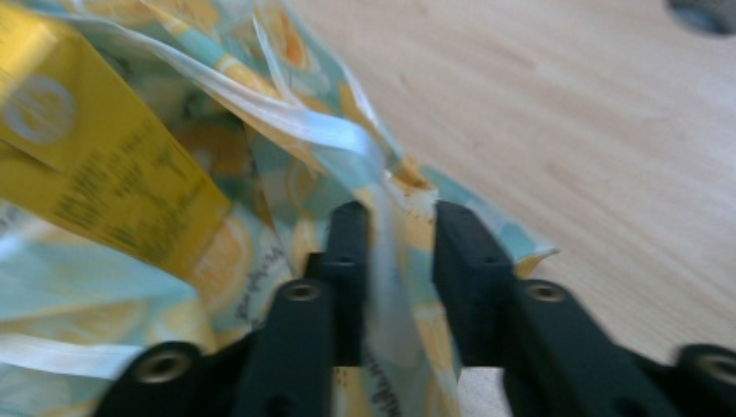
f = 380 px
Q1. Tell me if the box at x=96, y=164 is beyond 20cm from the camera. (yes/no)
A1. no

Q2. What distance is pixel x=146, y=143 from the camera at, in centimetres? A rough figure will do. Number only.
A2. 12

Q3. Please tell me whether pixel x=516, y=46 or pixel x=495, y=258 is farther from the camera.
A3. pixel x=516, y=46

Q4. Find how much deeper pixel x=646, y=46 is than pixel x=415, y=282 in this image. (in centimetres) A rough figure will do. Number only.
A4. 11

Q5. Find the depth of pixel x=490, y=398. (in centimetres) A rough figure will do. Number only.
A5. 15

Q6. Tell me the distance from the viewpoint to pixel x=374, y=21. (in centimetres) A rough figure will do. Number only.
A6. 22

